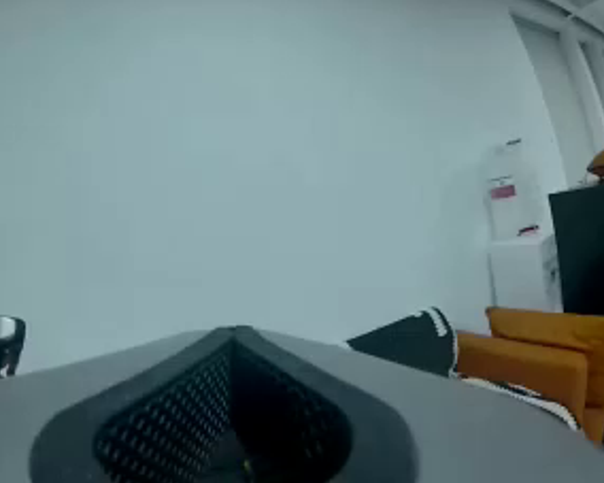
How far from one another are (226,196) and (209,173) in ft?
0.340

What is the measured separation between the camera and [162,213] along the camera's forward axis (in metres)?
1.015

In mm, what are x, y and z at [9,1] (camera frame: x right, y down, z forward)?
(-1156, -933, 725)

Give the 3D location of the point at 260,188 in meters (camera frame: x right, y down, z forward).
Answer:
(-0.148, -0.192, 1.155)

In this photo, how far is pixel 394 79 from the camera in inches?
56.68

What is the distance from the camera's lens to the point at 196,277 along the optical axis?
1.060 metres

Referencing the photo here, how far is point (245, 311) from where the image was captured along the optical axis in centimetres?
112.6

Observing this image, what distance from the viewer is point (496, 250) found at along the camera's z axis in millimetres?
1570

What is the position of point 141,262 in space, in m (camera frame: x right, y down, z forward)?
(-0.522, 0.085, 0.985)

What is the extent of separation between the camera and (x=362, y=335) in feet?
4.287

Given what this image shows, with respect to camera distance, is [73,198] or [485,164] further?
[485,164]

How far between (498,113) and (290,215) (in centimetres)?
152.7

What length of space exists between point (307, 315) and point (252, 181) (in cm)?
53.6

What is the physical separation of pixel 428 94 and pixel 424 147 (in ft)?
1.015

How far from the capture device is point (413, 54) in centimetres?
151.1

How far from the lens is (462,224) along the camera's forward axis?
5.139 feet

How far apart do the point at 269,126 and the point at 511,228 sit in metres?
1.267

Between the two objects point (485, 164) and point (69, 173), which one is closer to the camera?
point (69, 173)

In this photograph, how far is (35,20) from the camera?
0.785 meters

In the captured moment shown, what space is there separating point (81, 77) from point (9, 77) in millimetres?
290

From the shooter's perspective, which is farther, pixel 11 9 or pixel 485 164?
pixel 485 164
